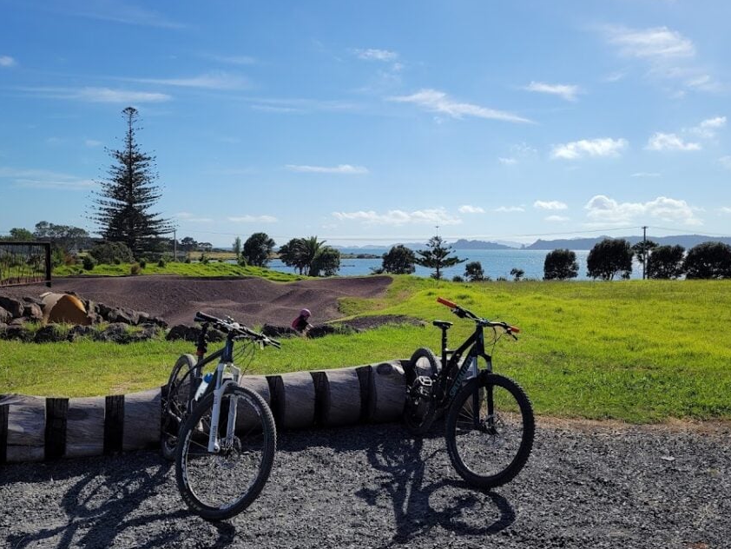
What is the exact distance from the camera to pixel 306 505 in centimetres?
411

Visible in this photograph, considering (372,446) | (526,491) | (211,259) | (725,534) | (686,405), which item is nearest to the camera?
(725,534)

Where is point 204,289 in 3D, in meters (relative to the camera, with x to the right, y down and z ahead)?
(-5.34, 0.51, 21.97)

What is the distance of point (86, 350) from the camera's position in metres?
10.3

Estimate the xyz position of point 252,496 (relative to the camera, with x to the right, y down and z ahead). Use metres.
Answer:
(-0.66, 1.29, 3.83)

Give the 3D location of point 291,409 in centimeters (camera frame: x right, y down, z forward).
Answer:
(-63, 114, 558)

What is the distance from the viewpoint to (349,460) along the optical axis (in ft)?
16.3

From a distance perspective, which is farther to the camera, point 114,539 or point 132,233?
point 132,233

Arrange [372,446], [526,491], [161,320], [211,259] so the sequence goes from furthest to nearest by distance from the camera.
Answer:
1. [211,259]
2. [161,320]
3. [372,446]
4. [526,491]

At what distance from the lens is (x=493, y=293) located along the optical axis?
21931 millimetres

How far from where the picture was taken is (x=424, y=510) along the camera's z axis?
13.2 ft

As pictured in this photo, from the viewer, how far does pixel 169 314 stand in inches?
737

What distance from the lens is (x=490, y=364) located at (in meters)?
4.83

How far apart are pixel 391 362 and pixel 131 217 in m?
47.0

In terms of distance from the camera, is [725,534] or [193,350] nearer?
[725,534]

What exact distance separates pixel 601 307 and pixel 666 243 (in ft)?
75.8

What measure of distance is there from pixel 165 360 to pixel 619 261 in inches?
1321

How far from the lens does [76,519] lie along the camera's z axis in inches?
156

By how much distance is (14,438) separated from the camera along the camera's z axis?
4791 millimetres

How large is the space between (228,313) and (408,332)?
21.9 ft

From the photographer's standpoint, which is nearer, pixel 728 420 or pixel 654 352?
pixel 728 420

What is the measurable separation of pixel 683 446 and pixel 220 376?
148 inches

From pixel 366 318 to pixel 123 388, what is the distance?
27.1ft
